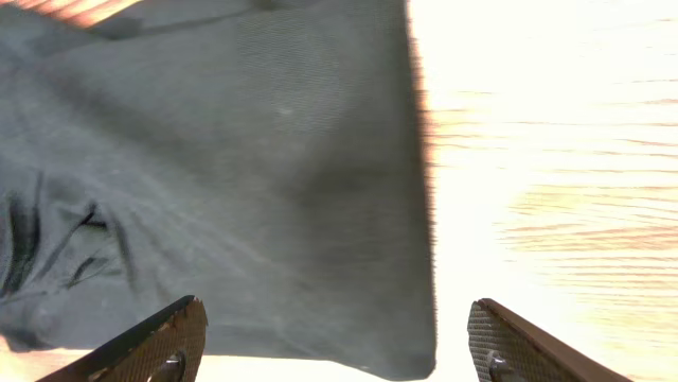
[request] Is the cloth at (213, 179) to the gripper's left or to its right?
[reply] left
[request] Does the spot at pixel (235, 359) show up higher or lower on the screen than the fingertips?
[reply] lower
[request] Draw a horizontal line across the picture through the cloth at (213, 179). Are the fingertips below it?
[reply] yes
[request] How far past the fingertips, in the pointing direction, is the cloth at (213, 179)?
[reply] approximately 127 millimeters
